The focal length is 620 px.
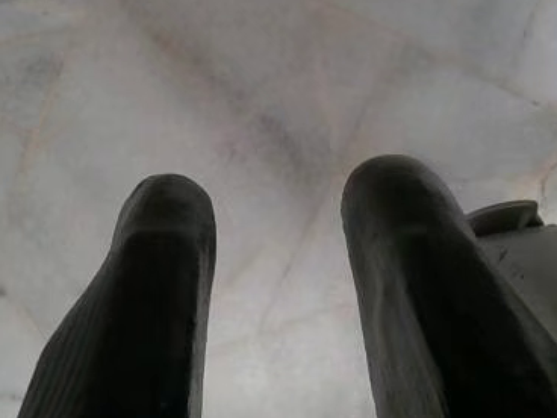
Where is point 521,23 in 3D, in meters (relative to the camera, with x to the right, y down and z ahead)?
(0.229, -0.176, 0.589)

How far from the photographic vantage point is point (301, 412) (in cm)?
66.1

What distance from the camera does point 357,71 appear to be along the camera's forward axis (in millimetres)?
601

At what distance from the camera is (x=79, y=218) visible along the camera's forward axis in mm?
637

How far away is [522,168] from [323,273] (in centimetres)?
21.8

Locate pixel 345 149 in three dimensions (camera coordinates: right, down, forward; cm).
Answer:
(6.5, -6.0, 61.3)

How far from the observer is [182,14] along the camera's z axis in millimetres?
599

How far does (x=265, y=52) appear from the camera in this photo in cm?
60.1

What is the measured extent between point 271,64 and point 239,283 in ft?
0.737

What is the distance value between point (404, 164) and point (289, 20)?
527 millimetres

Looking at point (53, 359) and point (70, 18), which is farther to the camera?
point (70, 18)

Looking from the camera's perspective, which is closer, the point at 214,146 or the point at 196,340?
the point at 196,340

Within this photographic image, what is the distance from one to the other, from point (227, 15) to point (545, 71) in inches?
12.16

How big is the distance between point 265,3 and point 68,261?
335 mm

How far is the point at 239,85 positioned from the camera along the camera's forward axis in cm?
60.7

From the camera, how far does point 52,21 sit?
610 millimetres

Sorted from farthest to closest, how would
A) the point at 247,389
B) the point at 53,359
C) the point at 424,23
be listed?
the point at 247,389
the point at 424,23
the point at 53,359

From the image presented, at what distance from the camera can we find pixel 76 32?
609 millimetres

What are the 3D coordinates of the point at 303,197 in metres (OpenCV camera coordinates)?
(0.024, -0.012, 0.623)

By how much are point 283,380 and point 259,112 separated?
278mm

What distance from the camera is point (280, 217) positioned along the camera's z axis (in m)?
0.627

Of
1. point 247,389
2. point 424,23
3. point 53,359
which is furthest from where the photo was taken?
point 247,389

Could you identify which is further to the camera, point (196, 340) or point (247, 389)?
point (247, 389)
